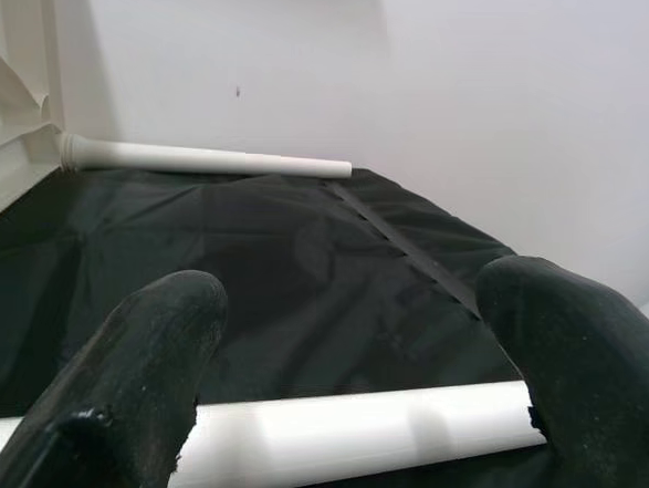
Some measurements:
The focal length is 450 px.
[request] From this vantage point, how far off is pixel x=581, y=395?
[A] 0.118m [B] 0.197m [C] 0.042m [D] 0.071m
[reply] D
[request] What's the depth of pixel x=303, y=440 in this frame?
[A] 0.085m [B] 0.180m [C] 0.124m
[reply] B
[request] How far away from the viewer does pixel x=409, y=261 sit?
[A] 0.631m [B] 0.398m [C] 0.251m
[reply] B
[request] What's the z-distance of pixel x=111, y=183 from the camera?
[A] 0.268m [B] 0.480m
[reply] B
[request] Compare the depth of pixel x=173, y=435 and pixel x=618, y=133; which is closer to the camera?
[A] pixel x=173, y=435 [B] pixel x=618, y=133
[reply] A
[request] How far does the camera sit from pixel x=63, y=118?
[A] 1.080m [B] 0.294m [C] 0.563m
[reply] C
